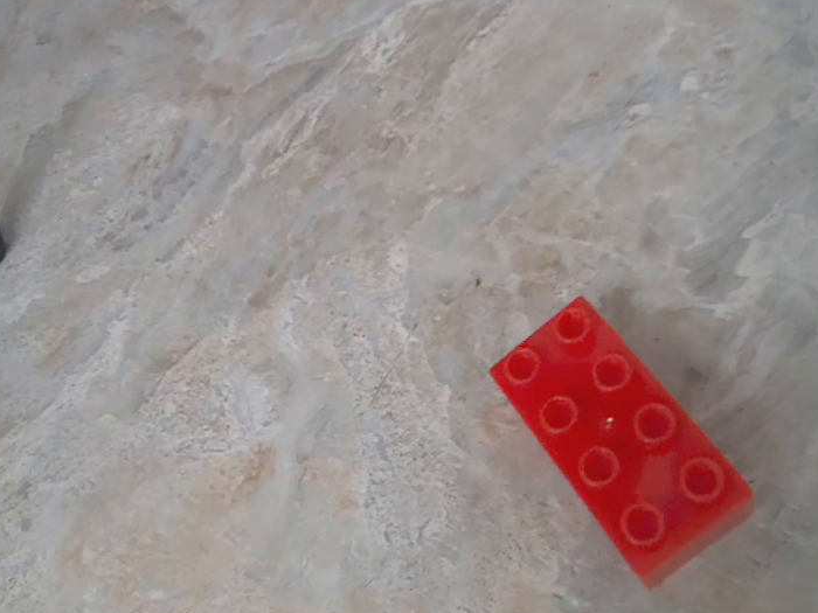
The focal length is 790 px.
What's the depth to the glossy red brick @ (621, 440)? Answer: 7.5 in
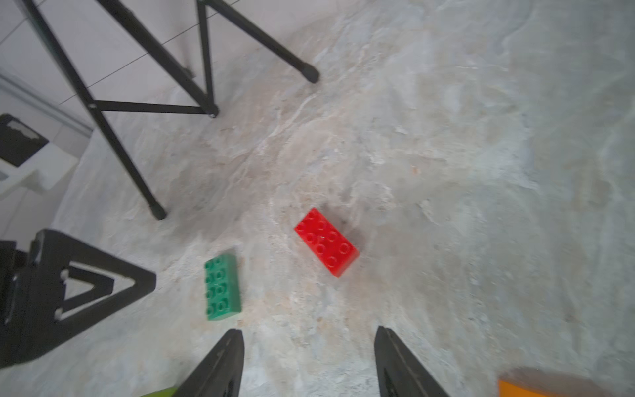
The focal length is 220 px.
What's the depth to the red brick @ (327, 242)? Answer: 8.6 in
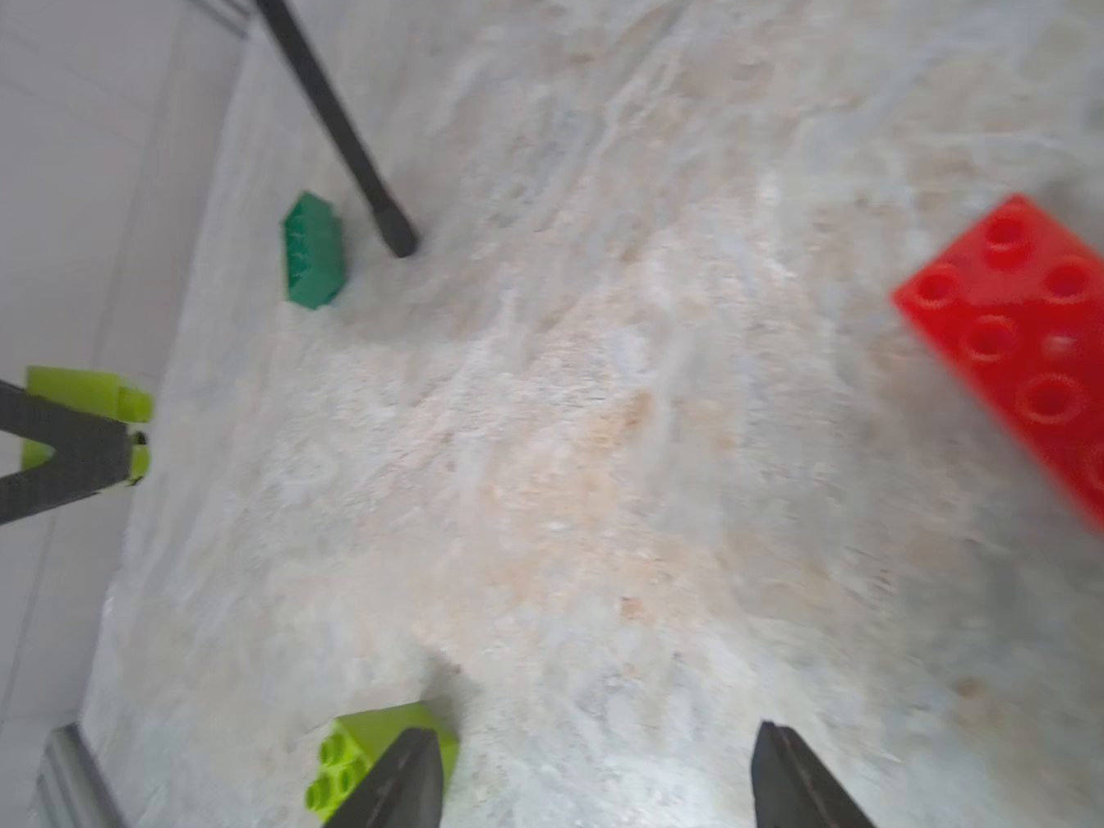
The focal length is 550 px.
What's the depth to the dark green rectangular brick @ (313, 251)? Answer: 13.1 in
